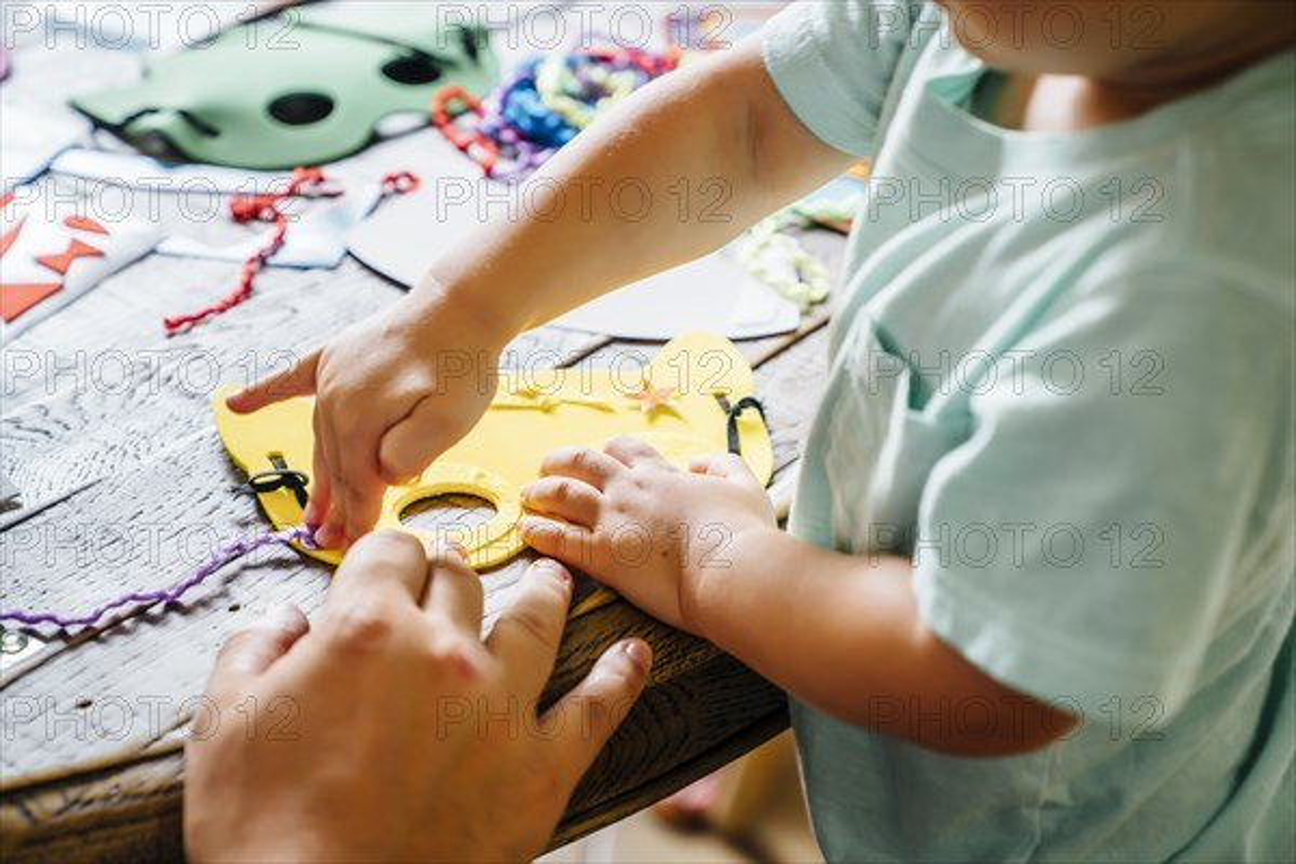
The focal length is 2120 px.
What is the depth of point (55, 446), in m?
0.65
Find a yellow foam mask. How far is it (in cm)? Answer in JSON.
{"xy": [525, 433], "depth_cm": 66.8}
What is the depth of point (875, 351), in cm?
59.4
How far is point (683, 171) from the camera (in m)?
0.68
